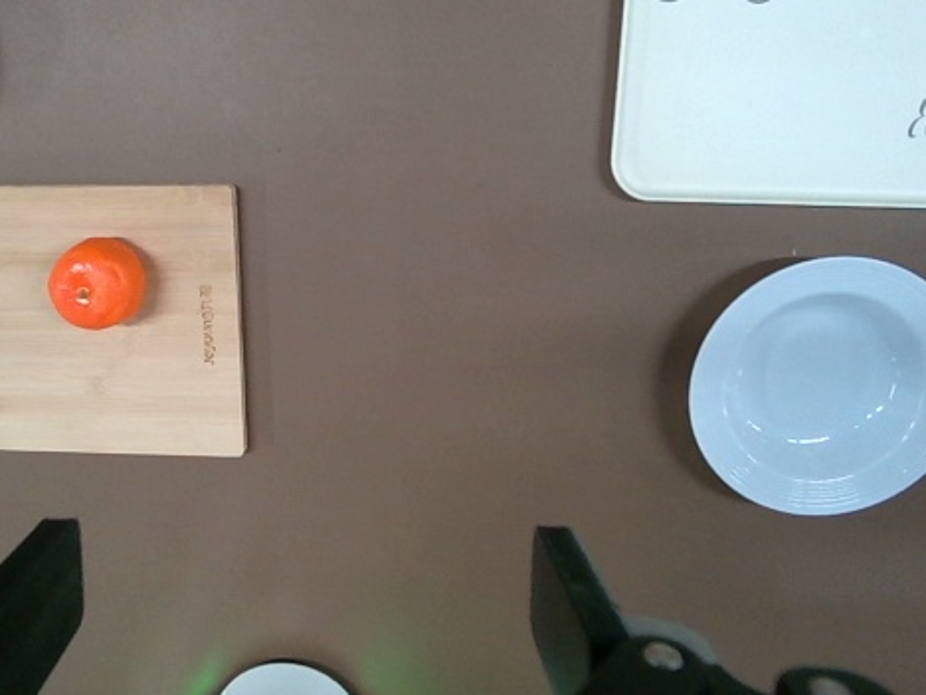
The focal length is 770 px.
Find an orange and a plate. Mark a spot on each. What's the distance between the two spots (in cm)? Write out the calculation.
Orange: pixel (97, 284), depth ≈ 59.6 cm
Plate: pixel (832, 383), depth ≈ 63.5 cm
Offset in the image plane ≈ 60.4 cm
Depth offset = 63.5 - 59.6 = 3.9 cm
Straight-line distance = √(offset in the image plane² + depth offset²) = √(60.4² + 3.9²) = 60.5 cm
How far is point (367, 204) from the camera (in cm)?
64.0
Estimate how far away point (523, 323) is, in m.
0.65
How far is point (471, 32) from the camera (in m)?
0.61
